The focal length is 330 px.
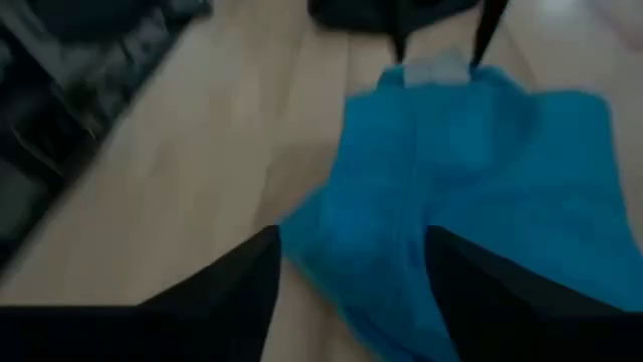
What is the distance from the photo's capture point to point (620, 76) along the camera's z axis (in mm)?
223

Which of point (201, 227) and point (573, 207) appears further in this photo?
point (201, 227)

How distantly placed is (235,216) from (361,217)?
0.089 m

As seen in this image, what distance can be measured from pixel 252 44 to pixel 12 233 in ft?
0.834

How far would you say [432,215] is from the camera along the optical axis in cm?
14.4

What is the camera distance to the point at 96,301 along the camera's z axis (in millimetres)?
172

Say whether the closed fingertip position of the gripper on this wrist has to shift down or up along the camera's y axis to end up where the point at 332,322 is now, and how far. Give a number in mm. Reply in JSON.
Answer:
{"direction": "down", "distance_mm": 44}

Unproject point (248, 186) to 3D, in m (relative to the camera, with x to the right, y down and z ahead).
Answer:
(-0.049, 0.002, 0.209)

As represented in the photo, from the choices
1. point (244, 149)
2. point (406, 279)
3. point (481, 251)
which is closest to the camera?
point (481, 251)

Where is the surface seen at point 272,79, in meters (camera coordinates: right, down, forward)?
(-0.046, -0.091, 0.288)

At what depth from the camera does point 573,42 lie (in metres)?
0.256

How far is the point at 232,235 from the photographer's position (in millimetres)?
186

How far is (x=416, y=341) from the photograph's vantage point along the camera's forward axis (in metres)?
0.128

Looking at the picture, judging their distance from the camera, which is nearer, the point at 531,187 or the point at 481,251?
the point at 481,251

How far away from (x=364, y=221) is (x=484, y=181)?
0.061 metres

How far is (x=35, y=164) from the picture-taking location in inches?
8.64

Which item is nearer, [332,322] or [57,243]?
[332,322]

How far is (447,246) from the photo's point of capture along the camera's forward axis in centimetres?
9.0

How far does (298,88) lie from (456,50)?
0.430 feet

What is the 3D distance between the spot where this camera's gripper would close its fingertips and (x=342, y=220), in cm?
2.8

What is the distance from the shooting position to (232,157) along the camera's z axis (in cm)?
22.9

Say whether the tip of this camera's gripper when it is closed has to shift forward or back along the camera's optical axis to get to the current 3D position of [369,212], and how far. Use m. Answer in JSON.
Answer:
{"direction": "forward", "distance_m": 0.030}

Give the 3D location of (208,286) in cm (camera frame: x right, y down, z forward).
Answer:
(-2.3, 2.1, 6.6)

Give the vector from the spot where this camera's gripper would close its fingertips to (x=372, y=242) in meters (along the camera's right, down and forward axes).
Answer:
(0.009, 0.006, 0.024)

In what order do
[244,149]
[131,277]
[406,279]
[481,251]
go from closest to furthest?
[481,251]
[406,279]
[131,277]
[244,149]

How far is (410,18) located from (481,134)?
0.192 meters

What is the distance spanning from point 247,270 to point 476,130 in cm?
14.4
